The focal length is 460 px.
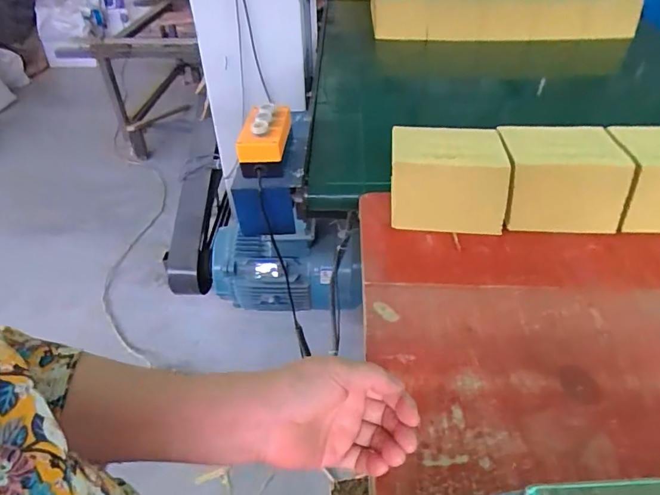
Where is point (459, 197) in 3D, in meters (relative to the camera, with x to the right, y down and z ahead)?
(0.188, -0.073, 0.662)

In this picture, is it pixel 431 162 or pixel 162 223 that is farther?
pixel 162 223

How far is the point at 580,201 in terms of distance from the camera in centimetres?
66.5

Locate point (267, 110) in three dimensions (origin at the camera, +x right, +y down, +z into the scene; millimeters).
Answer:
(-107, -236, 787)

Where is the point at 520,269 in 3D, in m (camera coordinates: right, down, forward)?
(0.260, 0.031, 0.624)

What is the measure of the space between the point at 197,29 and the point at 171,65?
1165mm

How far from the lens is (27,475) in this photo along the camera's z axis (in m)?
0.172

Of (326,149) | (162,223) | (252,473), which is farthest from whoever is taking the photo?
(162,223)

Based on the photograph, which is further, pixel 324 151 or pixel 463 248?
pixel 324 151

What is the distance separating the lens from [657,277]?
2.067 feet

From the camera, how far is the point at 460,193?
657 mm

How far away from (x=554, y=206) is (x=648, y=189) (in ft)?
0.454

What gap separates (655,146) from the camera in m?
0.673

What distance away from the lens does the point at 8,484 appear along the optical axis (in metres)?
0.167

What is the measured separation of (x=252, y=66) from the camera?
1.210 meters

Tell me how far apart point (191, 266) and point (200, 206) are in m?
0.210

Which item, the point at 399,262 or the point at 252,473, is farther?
the point at 252,473

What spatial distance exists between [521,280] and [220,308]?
125.7cm

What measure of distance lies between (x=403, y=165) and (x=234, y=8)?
0.679 metres

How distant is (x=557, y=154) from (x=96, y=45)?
2139 mm

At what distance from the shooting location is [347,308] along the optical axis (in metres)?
1.423

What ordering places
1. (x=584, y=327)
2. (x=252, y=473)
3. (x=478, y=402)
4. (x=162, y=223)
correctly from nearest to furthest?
(x=478, y=402), (x=584, y=327), (x=252, y=473), (x=162, y=223)

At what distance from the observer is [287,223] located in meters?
0.818
